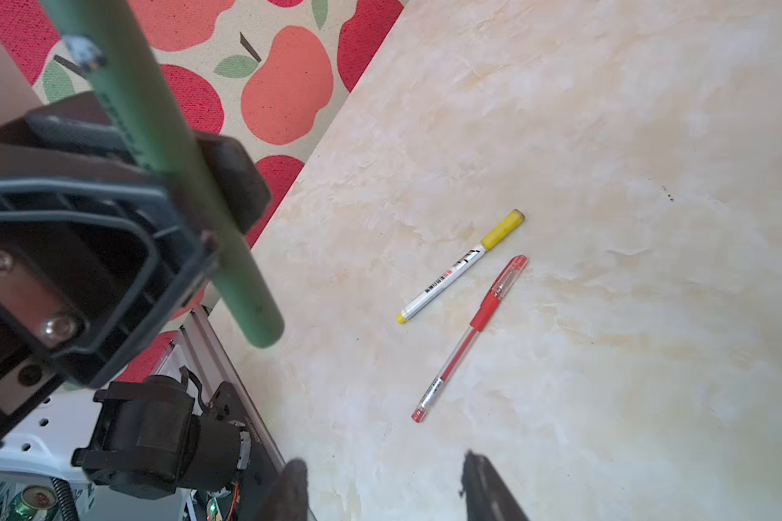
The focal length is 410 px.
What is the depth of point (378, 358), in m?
0.388
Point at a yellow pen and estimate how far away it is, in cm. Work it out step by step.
Pixel: (514, 218)
Edge pixels: (399, 322), (521, 213)
Apparent size = sqrt((521 - 399)^2 + (322 - 213)^2) = 164 px
Physical size: about 14.3 cm
Distance from the camera = focal length * physical size / apparent size = 410 * 14.3 / 164 = 35.8 cm
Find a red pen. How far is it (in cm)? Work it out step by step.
Pixel: (506, 279)
Edge pixels: (413, 419), (522, 255)
Apparent size = sqrt((522 - 413)^2 + (419 - 255)^2) = 197 px
Physical size: about 15.2 cm
Distance from the camera = focal length * physical size / apparent size = 410 * 15.2 / 197 = 31.6 cm
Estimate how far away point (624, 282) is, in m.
0.280
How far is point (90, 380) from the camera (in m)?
0.111
